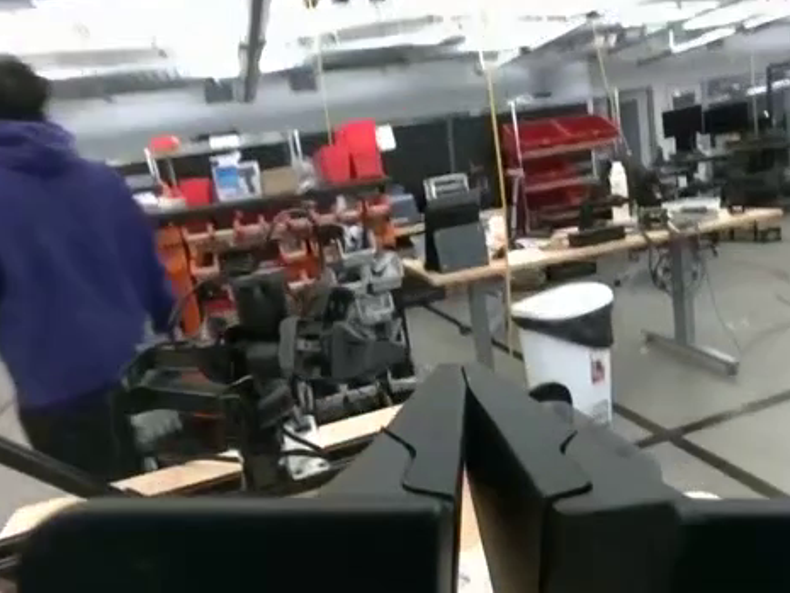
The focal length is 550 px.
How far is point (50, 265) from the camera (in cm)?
118.8
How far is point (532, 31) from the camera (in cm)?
472.2
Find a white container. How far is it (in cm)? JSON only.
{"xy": [563, 318], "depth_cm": 217.6}
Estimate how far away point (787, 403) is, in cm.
236.1
